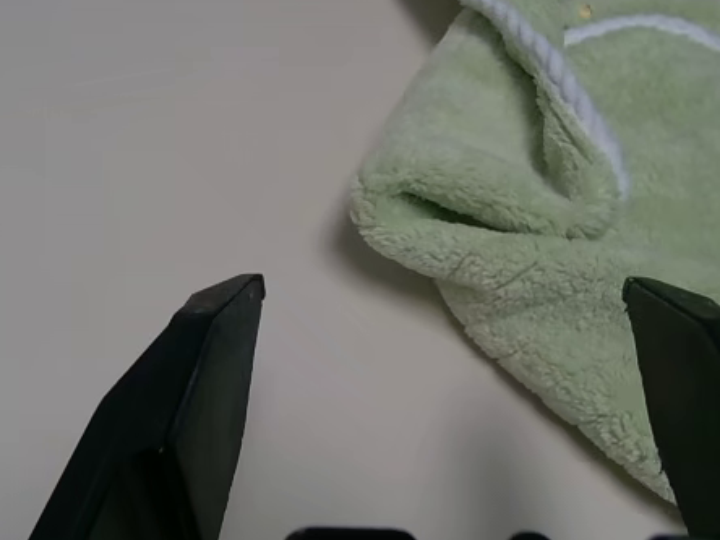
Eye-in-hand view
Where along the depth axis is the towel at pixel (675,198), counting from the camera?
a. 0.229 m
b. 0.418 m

a

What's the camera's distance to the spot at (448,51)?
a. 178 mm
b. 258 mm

b

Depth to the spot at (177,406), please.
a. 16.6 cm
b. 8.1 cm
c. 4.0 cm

b

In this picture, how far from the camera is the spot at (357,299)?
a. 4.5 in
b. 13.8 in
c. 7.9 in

c

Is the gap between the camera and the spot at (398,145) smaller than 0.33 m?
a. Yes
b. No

a

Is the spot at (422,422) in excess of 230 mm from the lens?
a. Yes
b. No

b

